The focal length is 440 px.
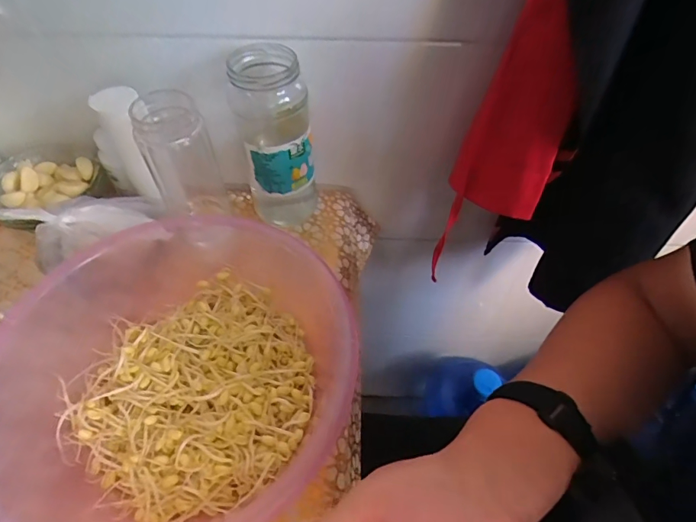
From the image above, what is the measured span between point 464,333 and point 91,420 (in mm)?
685

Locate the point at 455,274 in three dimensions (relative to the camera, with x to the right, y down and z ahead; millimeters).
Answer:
(181, 22, 734)

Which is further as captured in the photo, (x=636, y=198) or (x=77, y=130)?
(x=77, y=130)

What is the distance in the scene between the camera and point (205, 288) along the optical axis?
1.469ft

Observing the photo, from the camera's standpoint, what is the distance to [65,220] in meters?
0.418

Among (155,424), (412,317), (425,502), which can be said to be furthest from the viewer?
(412,317)

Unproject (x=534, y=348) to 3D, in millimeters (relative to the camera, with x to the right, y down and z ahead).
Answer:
(391, 183, 915)

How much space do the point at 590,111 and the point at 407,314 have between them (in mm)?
522

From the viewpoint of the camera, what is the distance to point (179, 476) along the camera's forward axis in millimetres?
338

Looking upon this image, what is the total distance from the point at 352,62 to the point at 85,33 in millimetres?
276

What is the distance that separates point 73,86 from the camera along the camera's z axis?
0.479m

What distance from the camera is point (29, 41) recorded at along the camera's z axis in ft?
1.491

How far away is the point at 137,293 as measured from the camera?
477 millimetres

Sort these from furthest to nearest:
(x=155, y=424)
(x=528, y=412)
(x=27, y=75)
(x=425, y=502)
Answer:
(x=27, y=75)
(x=155, y=424)
(x=528, y=412)
(x=425, y=502)

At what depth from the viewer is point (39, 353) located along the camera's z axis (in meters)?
0.442

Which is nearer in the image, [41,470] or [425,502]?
[425,502]

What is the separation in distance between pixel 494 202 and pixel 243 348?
0.298 metres

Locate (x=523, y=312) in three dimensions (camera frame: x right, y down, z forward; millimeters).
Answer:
(329, 96, 817)

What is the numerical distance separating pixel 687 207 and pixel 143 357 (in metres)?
0.532

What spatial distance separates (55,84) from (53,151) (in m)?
0.085

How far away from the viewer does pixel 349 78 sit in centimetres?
52.2

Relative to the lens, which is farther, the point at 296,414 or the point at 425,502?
the point at 296,414

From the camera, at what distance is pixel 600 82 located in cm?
35.5
